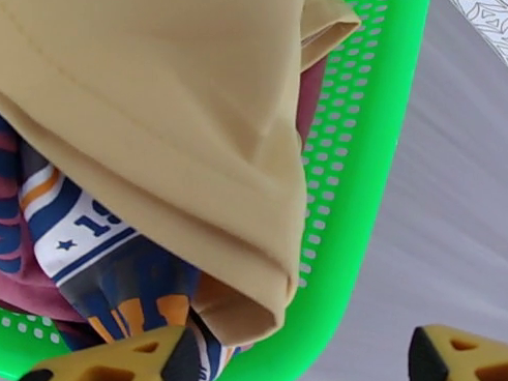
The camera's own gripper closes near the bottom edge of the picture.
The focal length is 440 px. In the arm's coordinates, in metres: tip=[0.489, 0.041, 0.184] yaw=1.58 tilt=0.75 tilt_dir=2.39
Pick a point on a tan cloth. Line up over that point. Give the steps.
Tan cloth: at (121, 24)
Where the gripper would land: (240, 316)
Gap right in the image ~ -0.035 m
Gap up in the image ~ 0.076 m
Image right, in the arm's axes = (cos(yaw), sin(yaw)) = (cos(1.58), sin(1.58)) = (-0.009, 1.000)
Image up, in the arm's axes = (-sin(yaw), cos(yaw)) = (-1.000, -0.009)
Move = gap right * image right + gap up * image up = -0.035 * (-0.009, 1.000) + 0.076 * (-1.000, -0.009) = (-0.076, -0.036) m
New position = tip + move = (0.489, 0.041) + (-0.076, -0.036) = (0.413, 0.005) m
Distance to move = sqrt((-0.076)**2 + (-0.036)**2) = 0.084 m
Lined up to begin with (within 0.02 m)? 0.084 >= 0.02, so no
